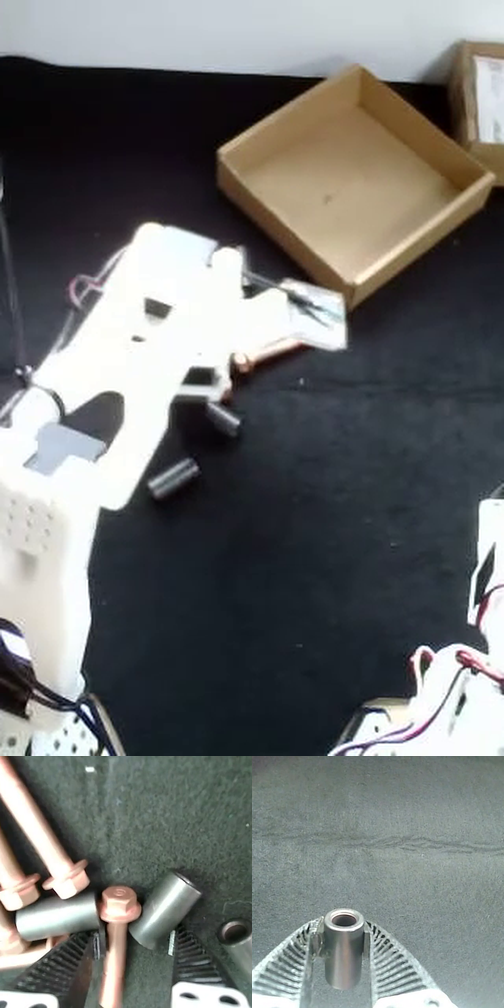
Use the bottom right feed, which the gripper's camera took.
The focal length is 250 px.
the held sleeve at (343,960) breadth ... 2.0cm
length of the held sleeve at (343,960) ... 4.3cm
